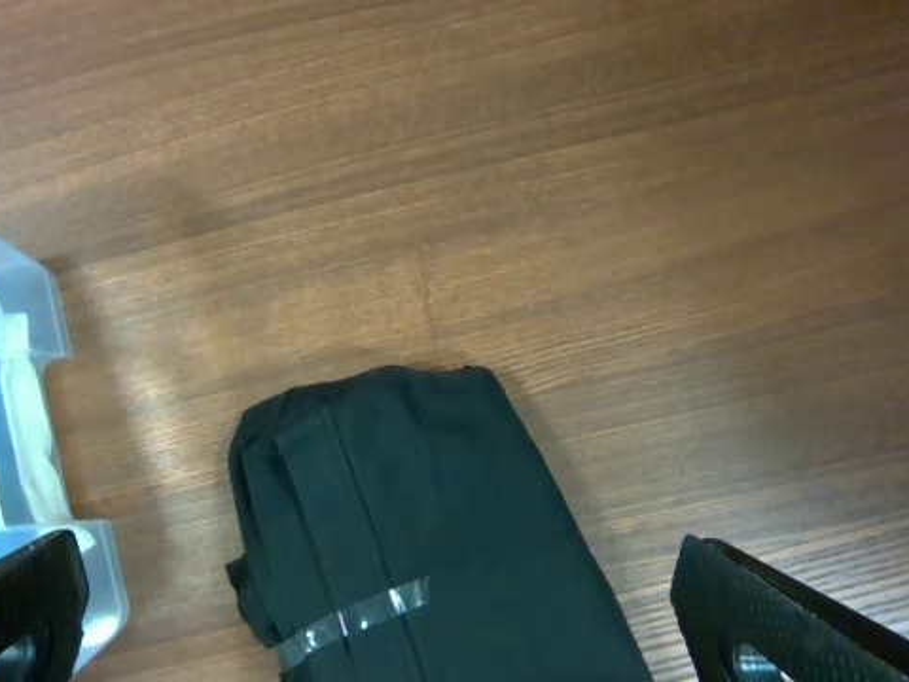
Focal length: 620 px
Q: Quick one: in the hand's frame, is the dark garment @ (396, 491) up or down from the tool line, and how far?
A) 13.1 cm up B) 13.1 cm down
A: B
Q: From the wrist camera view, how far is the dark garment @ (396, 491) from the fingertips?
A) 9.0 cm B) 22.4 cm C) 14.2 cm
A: B
